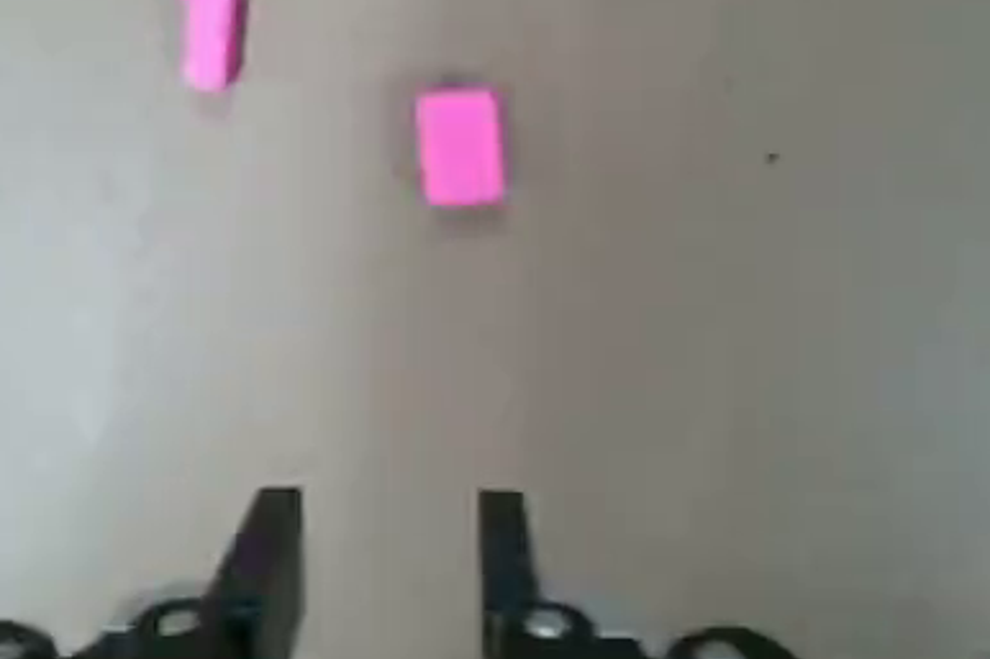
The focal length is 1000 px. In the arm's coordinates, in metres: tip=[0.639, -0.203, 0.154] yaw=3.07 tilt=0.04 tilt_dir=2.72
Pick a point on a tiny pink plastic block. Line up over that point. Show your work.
Tiny pink plastic block: at (460, 134)
Spot straight below the gripper: (409, 311)
Error right in the picture ≈ 0.015 m
Error up in the picture ≈ 0.056 m
Picture right, in the arm's axes = (cos(yaw), sin(yaw)) = (cos(3.07), sin(3.07)) = (-0.997, 0.072)
Picture up, in the arm's axes = (-sin(yaw), cos(yaw)) = (-0.072, -0.997)
Move = error right × picture right + error up × picture up = 0.015 × (-0.997, 0.072) + 0.056 × (-0.072, -0.997) = (-0.019, -0.055) m
Goal = tip + move = (0.639, -0.203) + (-0.019, -0.055) = (0.620, -0.258) m
Distance to move = √((-0.019)² + (-0.055)²) = 0.058 m
Lined up before the move (within 0.02 m)? 0.058 ≥ 0.02, so no
